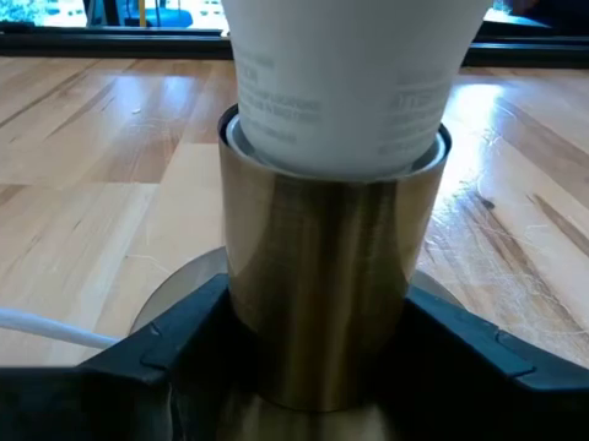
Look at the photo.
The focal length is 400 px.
Prompt: Say whether point (561, 246) is located less than 9.6 cm from the camera that shot this. (Y/N)
Response: N

Prompt: Quick sanity check: point (98, 87) more than 46 cm out from the camera? (Y/N)
Response: N

Prompt: Estimate the distance between the camera and point (211, 286). A rough figure will do.
Response: Roughly 10 cm

Prompt: Which one is farther, camera-wise: point (327, 352) or point (109, 153)?
Response: Point (109, 153)

Prompt: How far is it from point (76, 115) over to point (173, 38)? A rough figure will do.
Response: Roughly 20 cm

Prompt: I'm wondering how far point (98, 87) is from point (561, 246). A rough figure will do.
Response: Roughly 37 cm

